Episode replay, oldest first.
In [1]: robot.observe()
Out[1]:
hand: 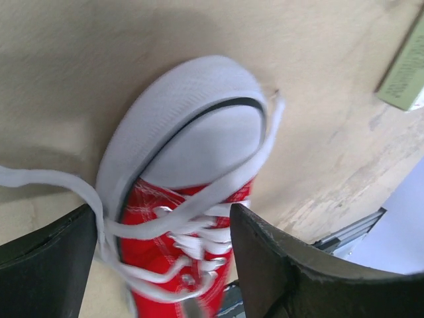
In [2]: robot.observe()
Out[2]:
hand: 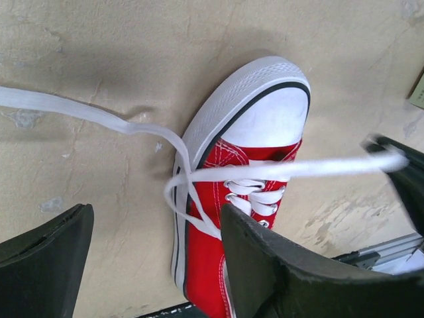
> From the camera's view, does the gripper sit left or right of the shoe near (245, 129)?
Left.
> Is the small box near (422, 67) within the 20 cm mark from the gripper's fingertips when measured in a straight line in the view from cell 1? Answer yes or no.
No.
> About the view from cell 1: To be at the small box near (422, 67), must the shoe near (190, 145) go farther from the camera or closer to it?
Farther.
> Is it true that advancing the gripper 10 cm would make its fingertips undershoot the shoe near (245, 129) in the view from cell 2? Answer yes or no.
No.
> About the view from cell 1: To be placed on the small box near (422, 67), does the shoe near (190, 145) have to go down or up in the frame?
Up.
